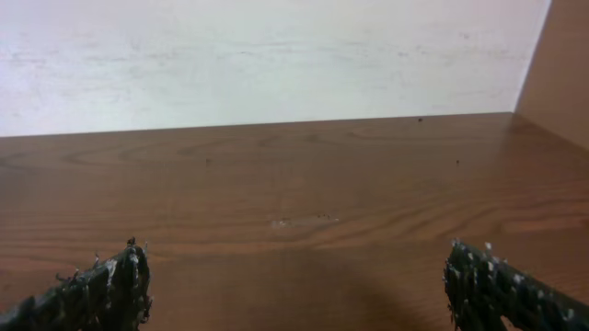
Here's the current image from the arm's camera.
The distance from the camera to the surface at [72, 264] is 307 millimetres.
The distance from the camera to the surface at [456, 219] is 360 millimetres.
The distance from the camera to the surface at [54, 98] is 555 millimetres.
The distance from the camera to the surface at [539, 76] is 589 millimetres.
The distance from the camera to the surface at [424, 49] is 576 millimetres.
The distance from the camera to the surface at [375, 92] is 610 millimetres.
